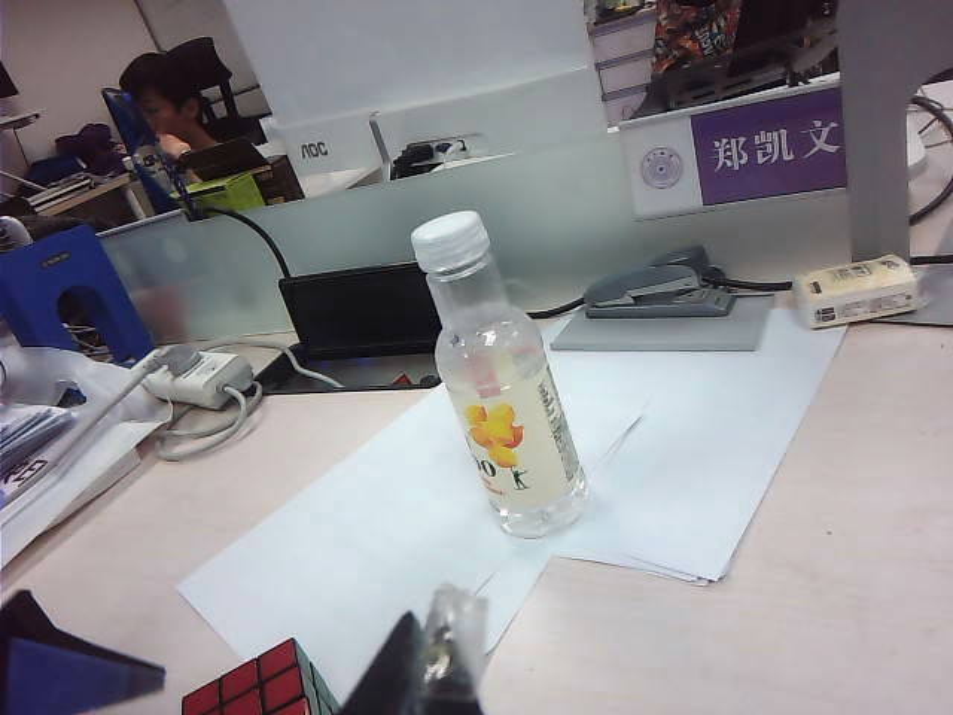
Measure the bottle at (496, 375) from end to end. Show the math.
Real size ≈ 20.2 cm
Opposite edges: (444, 217), (549, 532)
Apparent size = √((549 − 444)² + (532 − 217)²) = 332 px
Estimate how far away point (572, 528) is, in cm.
42.3
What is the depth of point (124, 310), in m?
0.93
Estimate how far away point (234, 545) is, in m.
0.51
